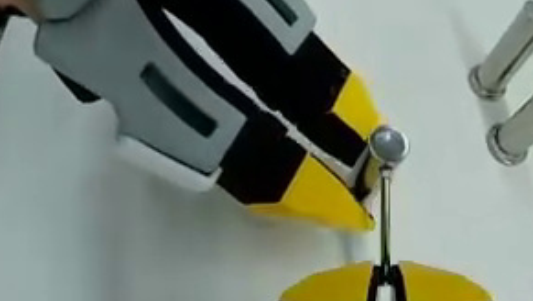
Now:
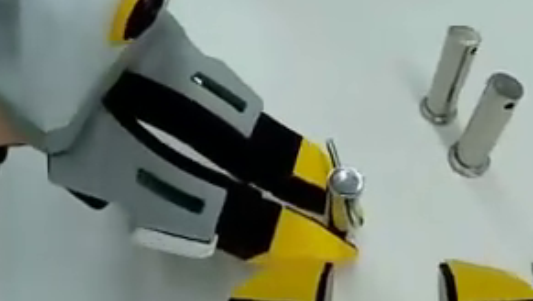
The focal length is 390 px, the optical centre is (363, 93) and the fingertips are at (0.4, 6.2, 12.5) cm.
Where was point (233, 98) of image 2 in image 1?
[284, 7]
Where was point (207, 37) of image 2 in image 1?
out of view
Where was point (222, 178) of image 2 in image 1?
[245, 101]
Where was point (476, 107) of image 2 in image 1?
out of view
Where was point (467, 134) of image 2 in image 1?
[515, 119]
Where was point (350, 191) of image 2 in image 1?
[392, 158]
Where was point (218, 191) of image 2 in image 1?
[237, 116]
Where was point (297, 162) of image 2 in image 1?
[339, 98]
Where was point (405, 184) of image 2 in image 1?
[441, 156]
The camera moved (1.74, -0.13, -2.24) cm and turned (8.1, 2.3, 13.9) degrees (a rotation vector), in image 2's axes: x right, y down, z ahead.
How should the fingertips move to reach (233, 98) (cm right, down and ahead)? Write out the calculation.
Match in image 1: (284, 7)
Lens distortion: too large to triangulate
Estimated depth ~ 15.7 cm
Right of the camera ~ -5.4 cm
Down from the camera ~ 0.2 cm
From the fingertips = (right, down, depth) - fingertips = (-5.4, 0.2, 15.7) - (0.4, 6.2, 12.5) = (-5.8, -6.0, 3.2) cm
Would the fingertips close on that exact spot? no
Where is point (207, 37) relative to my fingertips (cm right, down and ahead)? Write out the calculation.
Match in image 1: out of view, so can't triangulate
Estimated depth ~ 28.5 cm
Right of the camera ~ -12.1 cm
Down from the camera ~ -4.4 cm
From the fingertips = (right, down, depth) - fingertips = (-12.1, -4.4, 28.5) - (0.4, 6.2, 12.5) = (-12.5, -10.6, 16.0) cm
Would the fingertips close on that exact spot? no
